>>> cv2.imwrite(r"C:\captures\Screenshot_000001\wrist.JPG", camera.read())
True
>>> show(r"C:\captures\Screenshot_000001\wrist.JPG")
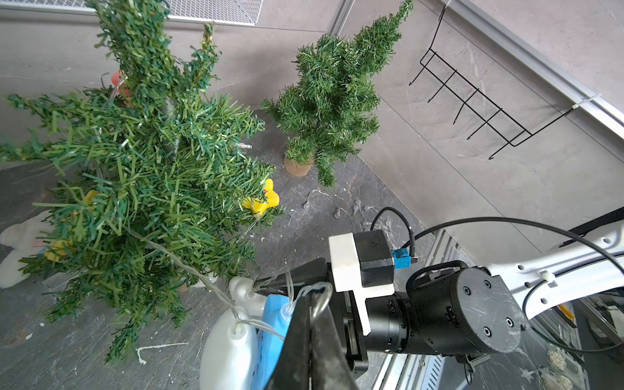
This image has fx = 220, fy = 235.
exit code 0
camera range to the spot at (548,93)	52.1 cm.
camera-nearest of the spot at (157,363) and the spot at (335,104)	The spot at (157,363).
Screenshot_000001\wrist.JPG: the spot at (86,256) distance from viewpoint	16.8 cm.
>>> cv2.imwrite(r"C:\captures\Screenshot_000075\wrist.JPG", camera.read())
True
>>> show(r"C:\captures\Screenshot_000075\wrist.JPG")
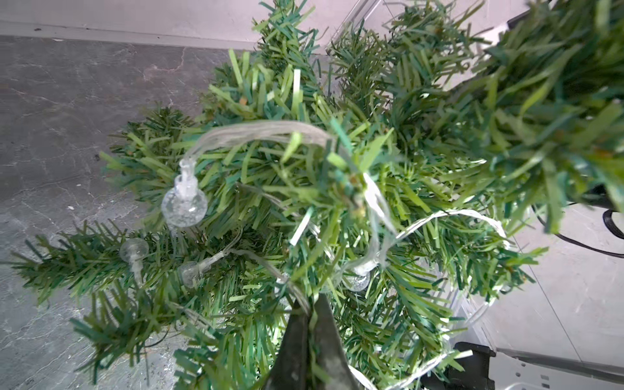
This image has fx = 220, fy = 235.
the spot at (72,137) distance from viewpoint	27.8 cm.
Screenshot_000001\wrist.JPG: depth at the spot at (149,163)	18.2 cm.
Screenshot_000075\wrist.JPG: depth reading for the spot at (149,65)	36.1 cm.
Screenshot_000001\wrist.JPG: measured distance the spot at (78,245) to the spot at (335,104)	42.9 cm.
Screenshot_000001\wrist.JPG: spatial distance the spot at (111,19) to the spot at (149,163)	9.5 cm.
